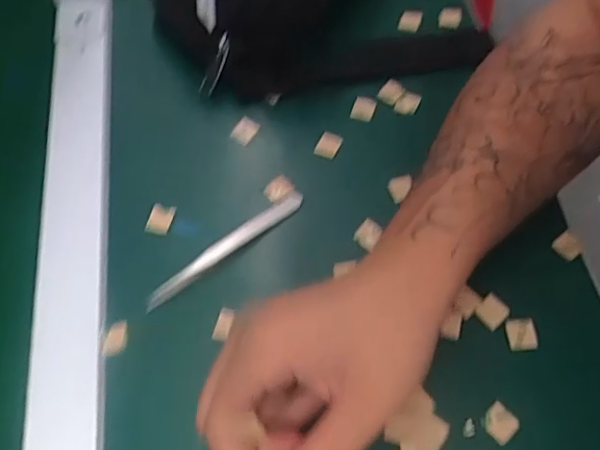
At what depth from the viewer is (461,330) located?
356 millimetres

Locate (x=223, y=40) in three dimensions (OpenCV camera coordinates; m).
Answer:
(-0.056, -0.136, 0.448)

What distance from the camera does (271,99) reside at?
46.2 cm

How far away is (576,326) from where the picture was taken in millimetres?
364

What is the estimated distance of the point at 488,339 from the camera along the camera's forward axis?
0.355m

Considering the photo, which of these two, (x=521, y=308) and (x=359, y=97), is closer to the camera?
(x=521, y=308)

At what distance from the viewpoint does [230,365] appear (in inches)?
10.52

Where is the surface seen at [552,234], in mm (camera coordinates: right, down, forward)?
(160, 6, 384)

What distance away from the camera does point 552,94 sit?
35.3 centimetres

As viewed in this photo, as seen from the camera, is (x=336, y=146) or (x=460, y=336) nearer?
(x=460, y=336)

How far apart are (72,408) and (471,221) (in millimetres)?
526

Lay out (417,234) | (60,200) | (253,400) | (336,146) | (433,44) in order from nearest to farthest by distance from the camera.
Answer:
(253,400), (417,234), (336,146), (433,44), (60,200)

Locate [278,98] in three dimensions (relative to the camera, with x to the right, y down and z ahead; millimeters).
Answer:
(-16, -96, 462)

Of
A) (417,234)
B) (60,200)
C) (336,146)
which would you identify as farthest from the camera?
(60,200)

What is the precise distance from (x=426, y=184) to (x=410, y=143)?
0.142m

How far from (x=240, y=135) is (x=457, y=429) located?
249mm

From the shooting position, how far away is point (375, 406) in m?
0.261

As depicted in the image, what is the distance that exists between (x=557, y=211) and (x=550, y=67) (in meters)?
0.092

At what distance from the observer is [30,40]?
510 mm

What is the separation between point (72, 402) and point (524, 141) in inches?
21.66

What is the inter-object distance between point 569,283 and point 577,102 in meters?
0.109

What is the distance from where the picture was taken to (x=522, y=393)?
340 mm

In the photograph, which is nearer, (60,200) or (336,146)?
(336,146)
